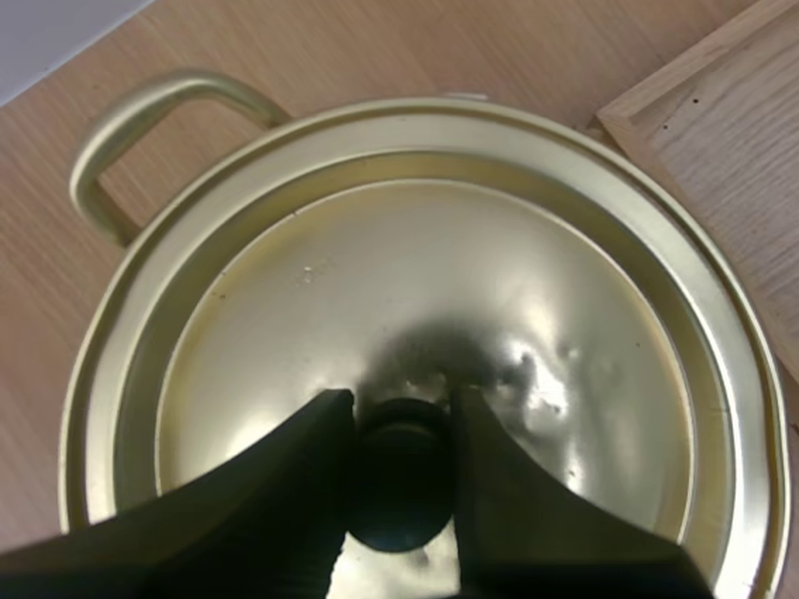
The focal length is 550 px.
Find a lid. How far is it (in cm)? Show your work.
Pixel: (386, 250)
Edge pixels: (107, 292), (777, 377)
Size in the image = √((777 - 107)² + (377 - 292)²) = 675 px
Real size ≈ 16.0 cm
Depth = focal length × real size / size in the image = 550 × 16.0 / 675 = 13.0 cm
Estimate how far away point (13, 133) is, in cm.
21.8
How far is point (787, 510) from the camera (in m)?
0.122
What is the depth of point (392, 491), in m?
0.111
